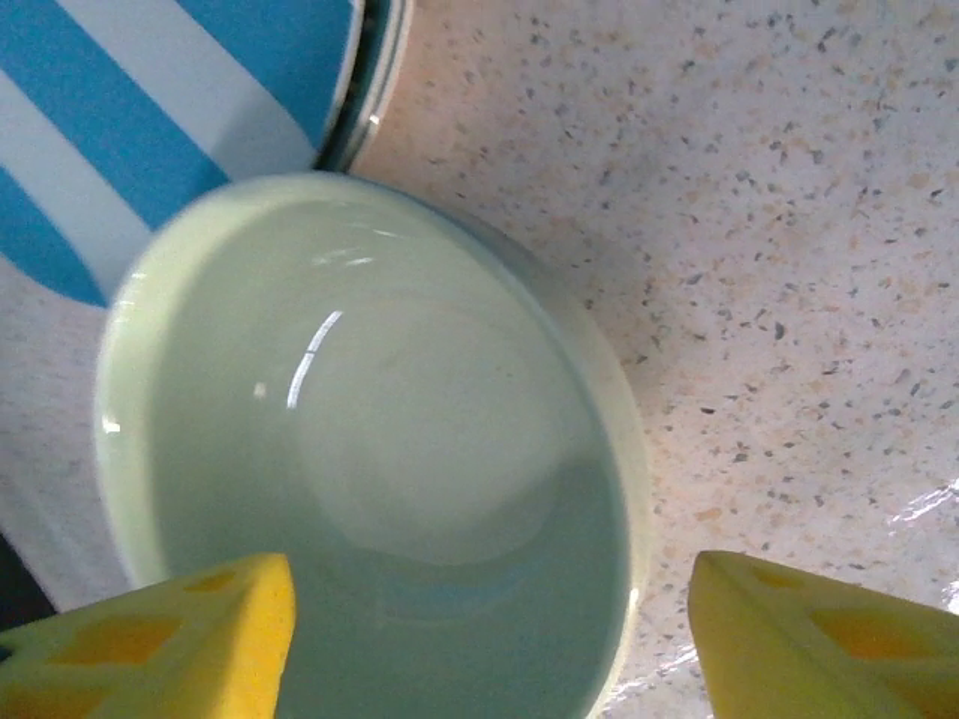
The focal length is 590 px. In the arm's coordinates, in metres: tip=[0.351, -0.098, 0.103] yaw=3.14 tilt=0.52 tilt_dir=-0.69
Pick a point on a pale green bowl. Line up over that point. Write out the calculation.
Pale green bowl: at (348, 382)
Going straight down, the gripper lands at: (613, 438)
Error right in the picture ≈ -0.097 m
Error up in the picture ≈ 0.012 m
Picture right, in the arm's axes = (cos(yaw), sin(yaw)) = (cos(3.14), sin(3.14)) = (-1.000, 0.002)
Picture up, in the arm's axes = (-sin(yaw), cos(yaw)) = (-0.002, -1.000)
Move = error right × picture right + error up × picture up = -0.097 × (-1.000, 0.002) + 0.012 × (-0.002, -1.000) = (0.097, -0.012) m
Target = tip + move = (0.351, -0.098) + (0.097, -0.012) = (0.448, -0.110) m
Distance to move = √(0.097² + (-0.012)²) = 0.098 m
Lined up before the move (within 0.02 m)? 0.098 ≥ 0.02, so no
